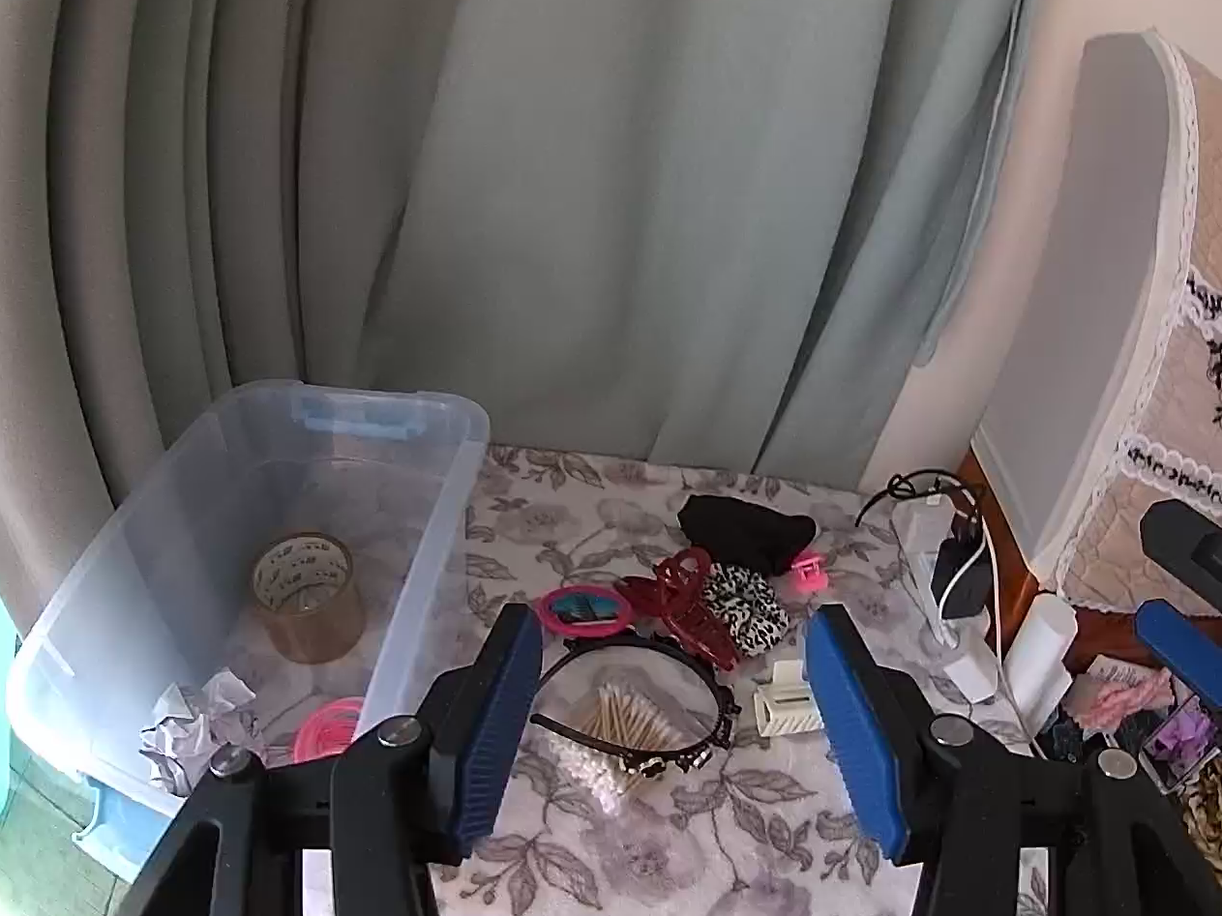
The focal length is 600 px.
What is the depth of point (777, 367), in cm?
52.2
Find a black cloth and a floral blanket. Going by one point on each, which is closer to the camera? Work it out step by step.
Black cloth: pixel (745, 535), depth: about 48.8 cm
Floral blanket: pixel (729, 915), depth: about 27.1 cm
Compare the depths: 27.1 < 48.8
Closer to the camera: floral blanket
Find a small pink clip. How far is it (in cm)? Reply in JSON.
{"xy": [809, 578], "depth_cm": 48.7}
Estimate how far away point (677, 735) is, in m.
0.355
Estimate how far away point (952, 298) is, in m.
0.433
